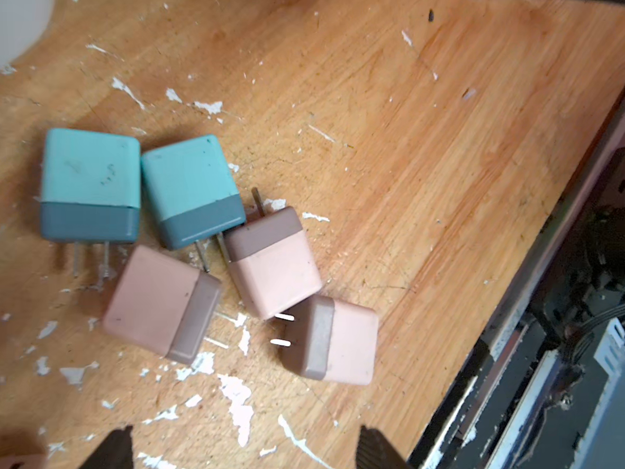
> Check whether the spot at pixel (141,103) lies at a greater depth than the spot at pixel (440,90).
no
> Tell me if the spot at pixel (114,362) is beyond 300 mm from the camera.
no
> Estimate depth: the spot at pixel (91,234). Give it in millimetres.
Looks like 138 mm.
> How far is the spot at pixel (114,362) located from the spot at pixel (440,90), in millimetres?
Best guess: 279 mm.
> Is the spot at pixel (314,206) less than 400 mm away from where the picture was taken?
yes
